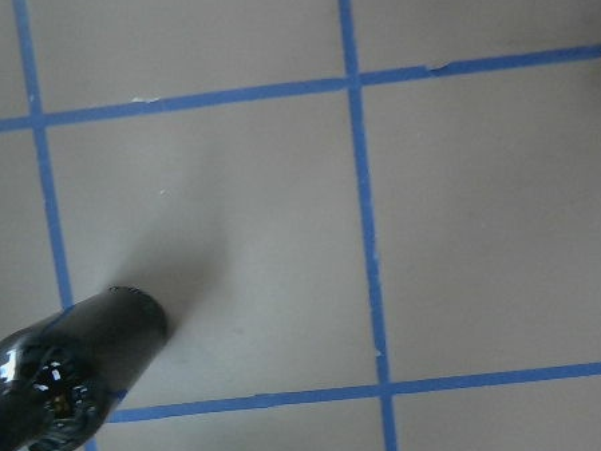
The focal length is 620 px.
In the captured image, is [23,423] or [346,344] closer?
[23,423]

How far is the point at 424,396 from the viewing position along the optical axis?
480mm

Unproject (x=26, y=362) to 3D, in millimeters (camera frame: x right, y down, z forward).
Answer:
(-141, 70, 315)

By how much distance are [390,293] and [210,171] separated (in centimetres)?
16.6

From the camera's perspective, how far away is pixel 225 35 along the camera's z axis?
0.463 m

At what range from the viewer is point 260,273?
477mm

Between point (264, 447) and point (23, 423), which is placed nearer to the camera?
point (23, 423)

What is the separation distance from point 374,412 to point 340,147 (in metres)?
0.208

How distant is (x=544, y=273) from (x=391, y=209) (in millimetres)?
126

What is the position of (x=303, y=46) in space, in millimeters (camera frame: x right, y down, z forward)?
(2, -132, 462)

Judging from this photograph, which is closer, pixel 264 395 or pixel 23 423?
pixel 23 423

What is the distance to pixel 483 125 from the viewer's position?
462mm

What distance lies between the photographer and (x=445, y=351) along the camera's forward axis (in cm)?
47.6

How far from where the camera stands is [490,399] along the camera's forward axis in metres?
0.478

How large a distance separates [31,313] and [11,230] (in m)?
0.067

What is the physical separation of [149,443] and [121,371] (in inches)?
6.33

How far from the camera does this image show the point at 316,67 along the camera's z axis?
463 millimetres

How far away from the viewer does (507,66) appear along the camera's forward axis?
458mm

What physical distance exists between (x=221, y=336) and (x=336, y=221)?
12.7cm

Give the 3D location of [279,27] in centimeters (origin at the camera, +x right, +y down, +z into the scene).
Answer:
(-1.6, -14.6, 46.1)

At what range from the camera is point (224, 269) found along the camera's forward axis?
1.567 ft
